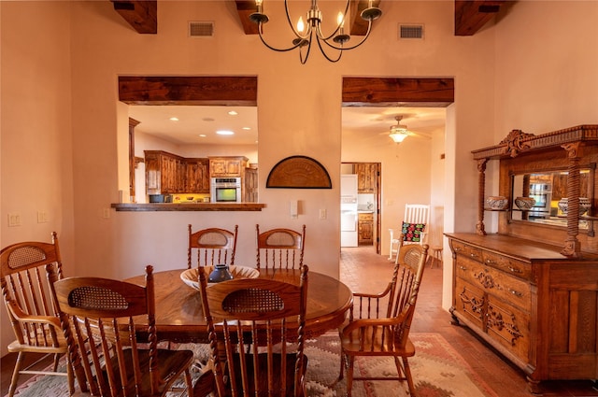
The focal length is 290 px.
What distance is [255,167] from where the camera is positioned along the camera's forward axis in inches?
293

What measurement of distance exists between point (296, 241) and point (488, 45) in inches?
113

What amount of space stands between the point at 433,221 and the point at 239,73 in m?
4.79

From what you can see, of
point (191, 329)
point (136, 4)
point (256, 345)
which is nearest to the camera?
point (256, 345)

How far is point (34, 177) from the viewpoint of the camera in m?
2.56

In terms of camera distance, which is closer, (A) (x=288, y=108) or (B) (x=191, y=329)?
(B) (x=191, y=329)

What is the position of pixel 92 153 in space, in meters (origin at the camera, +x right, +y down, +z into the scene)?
(-2.15, -0.47, 3.01)

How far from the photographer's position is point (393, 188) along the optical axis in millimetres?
6250

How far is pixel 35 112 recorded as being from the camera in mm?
2576

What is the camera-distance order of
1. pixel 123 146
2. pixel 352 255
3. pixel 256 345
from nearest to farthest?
pixel 256 345 → pixel 123 146 → pixel 352 255

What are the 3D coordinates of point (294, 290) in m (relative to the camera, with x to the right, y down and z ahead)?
(-0.02, 0.34, 1.08)

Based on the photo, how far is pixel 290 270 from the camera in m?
2.24

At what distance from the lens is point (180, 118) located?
4.83 metres

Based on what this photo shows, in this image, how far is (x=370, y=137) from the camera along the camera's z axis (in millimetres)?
6219

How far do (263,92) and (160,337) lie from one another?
95.6 inches

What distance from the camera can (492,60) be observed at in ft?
9.99

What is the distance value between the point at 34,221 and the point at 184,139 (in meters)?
4.43

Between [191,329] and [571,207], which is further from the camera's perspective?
[571,207]

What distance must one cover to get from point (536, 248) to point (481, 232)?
67 cm

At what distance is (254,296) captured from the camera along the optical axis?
1074mm

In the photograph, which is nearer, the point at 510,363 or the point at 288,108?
the point at 510,363

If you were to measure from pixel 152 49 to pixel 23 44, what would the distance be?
3.32 ft

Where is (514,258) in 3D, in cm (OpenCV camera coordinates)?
(152, 42, 204)
